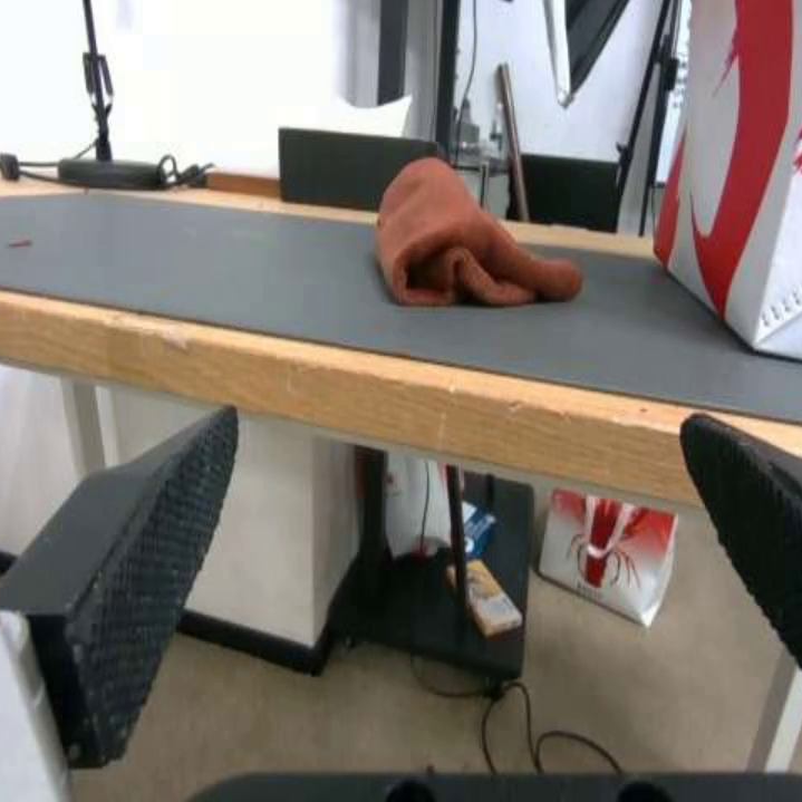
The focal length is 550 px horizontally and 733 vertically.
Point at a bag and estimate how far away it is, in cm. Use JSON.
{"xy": [609, 549], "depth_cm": 133.1}
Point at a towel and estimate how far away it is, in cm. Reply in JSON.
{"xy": [445, 253], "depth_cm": 33.1}
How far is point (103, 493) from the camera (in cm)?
8.8
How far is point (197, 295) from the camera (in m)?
0.314
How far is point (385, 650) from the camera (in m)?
1.181
